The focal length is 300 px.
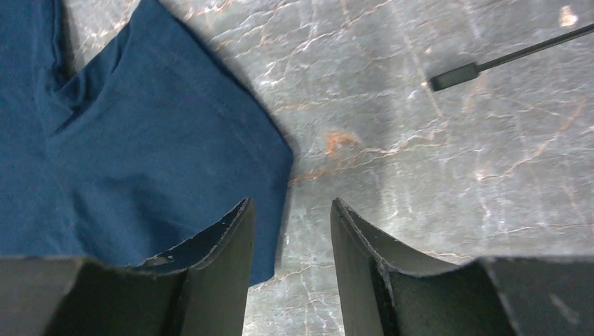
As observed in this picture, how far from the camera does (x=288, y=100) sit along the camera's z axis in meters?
0.17

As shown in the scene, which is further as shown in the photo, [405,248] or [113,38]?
[113,38]

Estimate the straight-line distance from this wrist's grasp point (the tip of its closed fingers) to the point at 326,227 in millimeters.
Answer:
43

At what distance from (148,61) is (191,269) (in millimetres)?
153

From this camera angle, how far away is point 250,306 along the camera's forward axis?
0.20m

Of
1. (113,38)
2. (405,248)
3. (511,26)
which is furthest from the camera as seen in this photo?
(113,38)

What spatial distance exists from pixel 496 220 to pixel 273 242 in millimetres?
129

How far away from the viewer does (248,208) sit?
12.8 cm

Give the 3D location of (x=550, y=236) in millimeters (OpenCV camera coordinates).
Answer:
(142, 37, 167)

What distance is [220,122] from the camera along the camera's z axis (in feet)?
0.58

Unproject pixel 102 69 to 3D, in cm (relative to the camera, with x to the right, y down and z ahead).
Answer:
(-11.5, -5.9, 17.9)

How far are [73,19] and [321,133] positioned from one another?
0.16 m

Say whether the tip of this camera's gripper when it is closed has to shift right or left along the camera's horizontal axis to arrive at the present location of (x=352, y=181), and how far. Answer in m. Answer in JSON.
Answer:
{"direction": "right", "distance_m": 0.035}

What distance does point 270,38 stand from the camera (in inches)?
6.49

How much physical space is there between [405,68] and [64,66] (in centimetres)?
20.1

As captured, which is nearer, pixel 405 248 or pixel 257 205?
pixel 405 248

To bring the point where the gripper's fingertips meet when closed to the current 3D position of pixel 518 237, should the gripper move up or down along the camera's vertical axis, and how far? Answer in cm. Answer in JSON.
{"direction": "down", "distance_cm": 2.2}

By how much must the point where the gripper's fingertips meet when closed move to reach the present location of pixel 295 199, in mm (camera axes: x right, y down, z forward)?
(2, 2, 32)

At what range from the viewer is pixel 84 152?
0.19 metres

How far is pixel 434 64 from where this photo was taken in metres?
0.16

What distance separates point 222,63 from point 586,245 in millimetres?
226

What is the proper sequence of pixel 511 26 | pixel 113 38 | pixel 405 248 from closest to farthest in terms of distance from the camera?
1. pixel 405 248
2. pixel 511 26
3. pixel 113 38

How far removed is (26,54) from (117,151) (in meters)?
0.08

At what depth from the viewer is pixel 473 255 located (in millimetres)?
175

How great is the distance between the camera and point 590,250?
0.17 metres

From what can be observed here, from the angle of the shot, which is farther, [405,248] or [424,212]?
[424,212]

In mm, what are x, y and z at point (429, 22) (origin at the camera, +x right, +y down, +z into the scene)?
(68, -75, 154)
